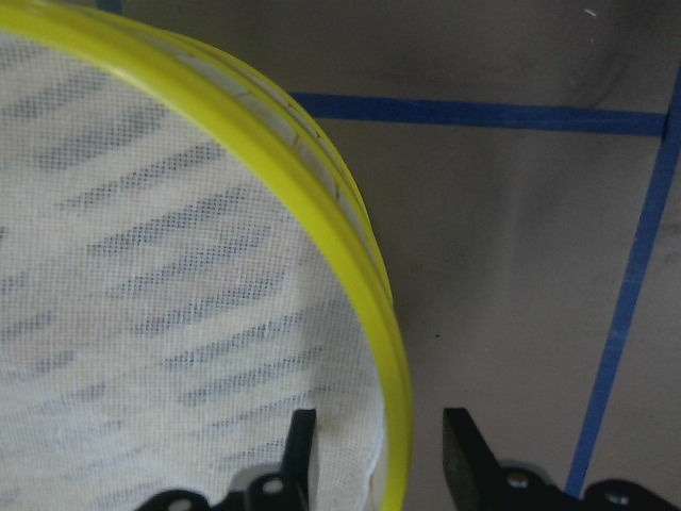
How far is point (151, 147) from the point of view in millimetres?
131

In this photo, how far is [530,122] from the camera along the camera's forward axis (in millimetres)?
214

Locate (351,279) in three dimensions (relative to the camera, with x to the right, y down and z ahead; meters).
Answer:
(0.001, 0.006, 0.115)

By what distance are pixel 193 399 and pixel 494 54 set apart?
0.177m

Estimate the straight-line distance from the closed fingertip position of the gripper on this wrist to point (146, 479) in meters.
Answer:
0.083

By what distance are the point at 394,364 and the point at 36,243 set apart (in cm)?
10.8

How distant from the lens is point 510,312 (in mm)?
246

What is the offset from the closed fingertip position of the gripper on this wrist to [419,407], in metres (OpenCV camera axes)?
(0.028, 0.023, 0.105)

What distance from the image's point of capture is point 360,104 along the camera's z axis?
21.1 cm

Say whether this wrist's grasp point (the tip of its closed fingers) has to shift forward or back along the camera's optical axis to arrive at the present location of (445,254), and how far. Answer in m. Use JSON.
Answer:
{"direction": "forward", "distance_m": 0.075}

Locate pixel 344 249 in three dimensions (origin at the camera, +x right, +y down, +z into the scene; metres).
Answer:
(-0.001, -0.001, 0.113)

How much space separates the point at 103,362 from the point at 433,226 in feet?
0.482

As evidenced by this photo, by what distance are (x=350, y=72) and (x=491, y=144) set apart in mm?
69

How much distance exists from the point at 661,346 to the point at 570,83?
0.145 meters

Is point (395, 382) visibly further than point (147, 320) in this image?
No

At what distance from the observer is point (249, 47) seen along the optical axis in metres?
0.203

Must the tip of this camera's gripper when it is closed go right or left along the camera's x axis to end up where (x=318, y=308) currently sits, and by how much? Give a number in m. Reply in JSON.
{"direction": "left", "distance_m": 0.019}

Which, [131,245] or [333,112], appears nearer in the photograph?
[131,245]

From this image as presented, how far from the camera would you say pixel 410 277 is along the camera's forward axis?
0.784ft

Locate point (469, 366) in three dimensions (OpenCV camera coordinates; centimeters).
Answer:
(6.4, 6.0, 25.6)

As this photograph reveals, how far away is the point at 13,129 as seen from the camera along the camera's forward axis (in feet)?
0.422

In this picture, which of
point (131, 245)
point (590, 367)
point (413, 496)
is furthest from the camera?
point (413, 496)

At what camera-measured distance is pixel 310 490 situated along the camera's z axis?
12.7cm

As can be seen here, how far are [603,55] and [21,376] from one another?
249 mm

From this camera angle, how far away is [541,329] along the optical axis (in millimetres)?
249

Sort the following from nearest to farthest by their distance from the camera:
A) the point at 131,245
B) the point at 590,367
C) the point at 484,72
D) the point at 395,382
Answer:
the point at 395,382 < the point at 131,245 < the point at 484,72 < the point at 590,367
